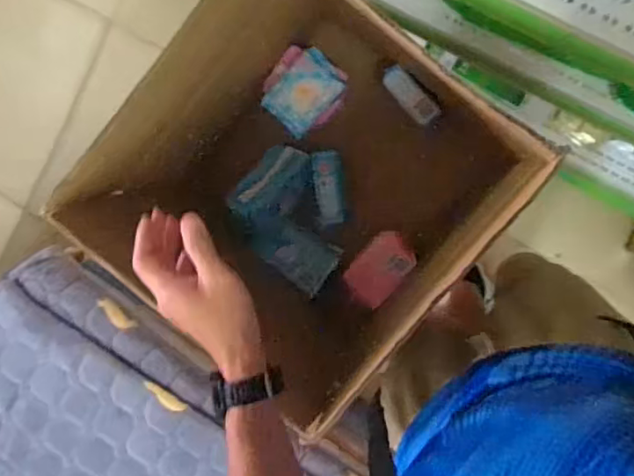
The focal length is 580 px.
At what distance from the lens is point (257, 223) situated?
0.991 meters

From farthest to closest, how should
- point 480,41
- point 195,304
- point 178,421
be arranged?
1. point 178,421
2. point 480,41
3. point 195,304

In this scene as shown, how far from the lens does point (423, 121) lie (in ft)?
3.070

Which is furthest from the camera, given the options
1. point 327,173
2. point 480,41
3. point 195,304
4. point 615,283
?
point 615,283

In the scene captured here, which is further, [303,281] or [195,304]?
[303,281]

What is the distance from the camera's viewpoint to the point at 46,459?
1.132 m

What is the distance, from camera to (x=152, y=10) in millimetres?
1589

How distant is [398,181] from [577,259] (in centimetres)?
71.4

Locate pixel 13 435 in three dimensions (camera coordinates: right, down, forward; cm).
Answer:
(-57.2, 36.8, 113.9)

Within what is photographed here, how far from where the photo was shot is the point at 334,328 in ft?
3.337

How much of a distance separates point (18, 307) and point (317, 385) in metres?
0.594

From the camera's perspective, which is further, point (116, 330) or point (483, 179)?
point (116, 330)

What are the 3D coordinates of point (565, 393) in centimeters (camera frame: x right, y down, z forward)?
(19.6, 12.1, 46.3)

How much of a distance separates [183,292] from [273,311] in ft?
1.704

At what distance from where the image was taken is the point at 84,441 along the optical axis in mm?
1107

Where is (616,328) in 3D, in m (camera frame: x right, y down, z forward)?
(0.325, 0.097, 0.631)

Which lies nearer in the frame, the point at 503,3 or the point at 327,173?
the point at 503,3

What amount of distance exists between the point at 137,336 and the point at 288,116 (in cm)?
51.5

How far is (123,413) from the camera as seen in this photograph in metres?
1.089

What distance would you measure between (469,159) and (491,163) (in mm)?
37

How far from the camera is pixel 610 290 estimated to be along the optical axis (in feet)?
4.252

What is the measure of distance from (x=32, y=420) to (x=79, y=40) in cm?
150.6

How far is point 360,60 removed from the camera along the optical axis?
3.465 ft
